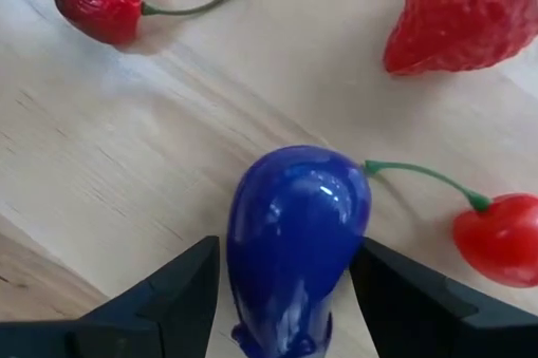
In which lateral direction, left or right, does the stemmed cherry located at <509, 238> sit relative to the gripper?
right
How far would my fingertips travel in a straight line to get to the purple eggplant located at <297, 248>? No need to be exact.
0.02 meters
